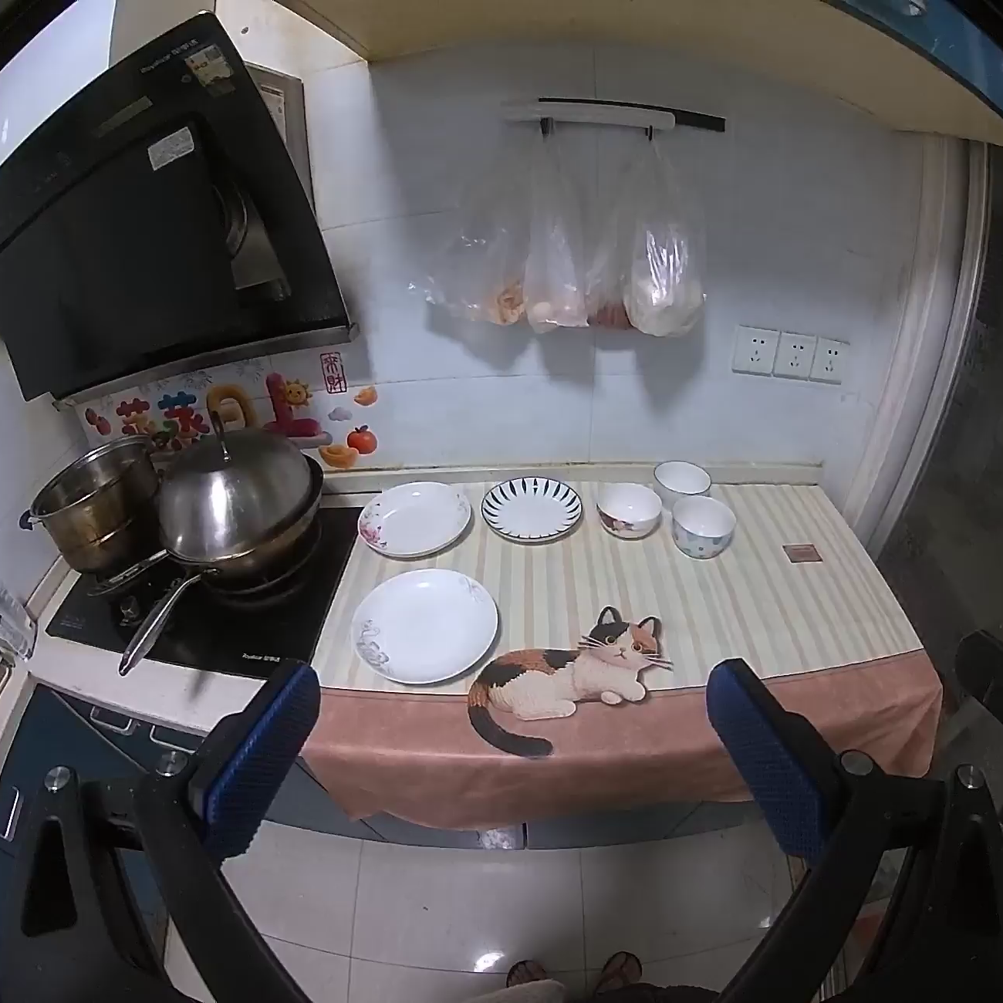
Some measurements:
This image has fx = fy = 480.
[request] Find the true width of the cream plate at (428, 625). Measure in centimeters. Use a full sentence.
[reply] The breadth of the cream plate at (428, 625) is about 21.1 cm.
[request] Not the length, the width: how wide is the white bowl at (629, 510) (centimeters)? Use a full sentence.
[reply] The width across the white bowl at (629, 510) works out to 10.9 cm.
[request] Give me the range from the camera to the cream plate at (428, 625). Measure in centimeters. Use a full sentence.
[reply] The camera sees the cream plate at (428, 625) at a depth of 65.9 cm.
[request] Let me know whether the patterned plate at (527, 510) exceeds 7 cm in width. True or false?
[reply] true
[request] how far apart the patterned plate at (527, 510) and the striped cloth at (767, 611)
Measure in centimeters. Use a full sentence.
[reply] Between the patterned plate at (527, 510) and the striped cloth at (767, 611), the distance is 45.8 cm.
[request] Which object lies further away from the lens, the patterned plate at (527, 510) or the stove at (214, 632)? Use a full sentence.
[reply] Looking at the patterned plate at (527, 510) and the stove at (214, 632), the one further back is the patterned plate.
